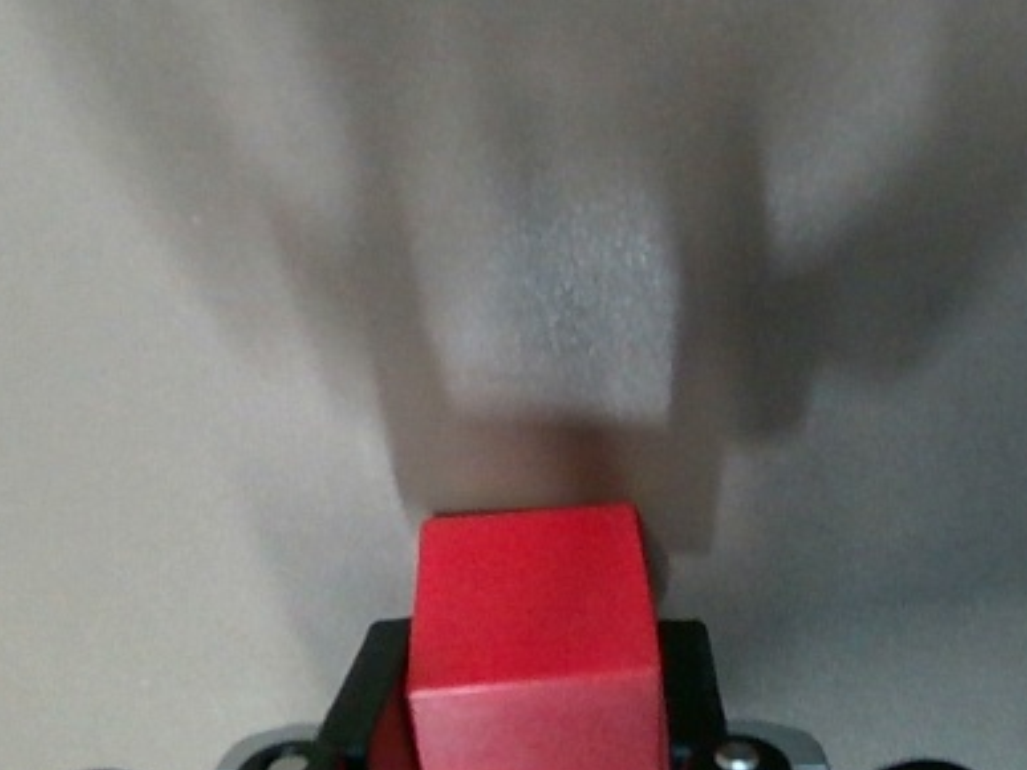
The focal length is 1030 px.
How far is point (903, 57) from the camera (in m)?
0.132
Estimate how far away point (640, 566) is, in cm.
15.3
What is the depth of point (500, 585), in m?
0.149
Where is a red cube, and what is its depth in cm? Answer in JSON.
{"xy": [532, 686], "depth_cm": 13.4}
